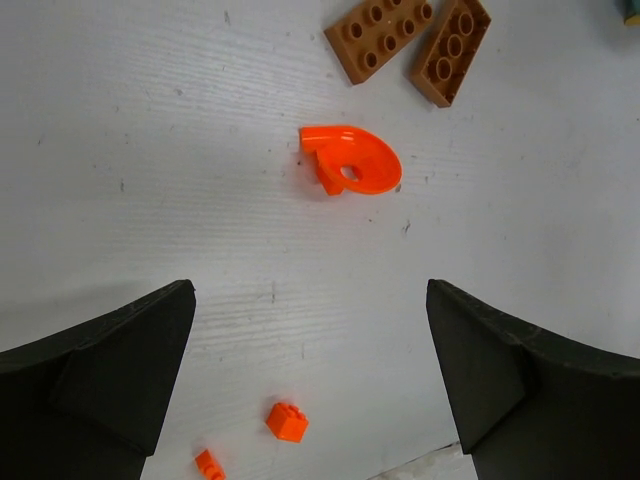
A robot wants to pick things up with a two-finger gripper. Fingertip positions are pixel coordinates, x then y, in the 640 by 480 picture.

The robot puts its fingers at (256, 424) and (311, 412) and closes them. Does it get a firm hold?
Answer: Yes

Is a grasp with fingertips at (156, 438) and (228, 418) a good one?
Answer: No

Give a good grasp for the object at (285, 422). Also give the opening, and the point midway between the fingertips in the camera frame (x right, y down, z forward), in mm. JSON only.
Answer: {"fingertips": [[257, 413], [310, 422]], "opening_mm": 38, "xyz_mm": [-22, 100, 225]}

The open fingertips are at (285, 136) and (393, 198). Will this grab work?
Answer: Yes

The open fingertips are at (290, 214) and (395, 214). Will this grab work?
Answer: No

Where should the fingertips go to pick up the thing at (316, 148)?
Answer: [[341, 113], [358, 227]]

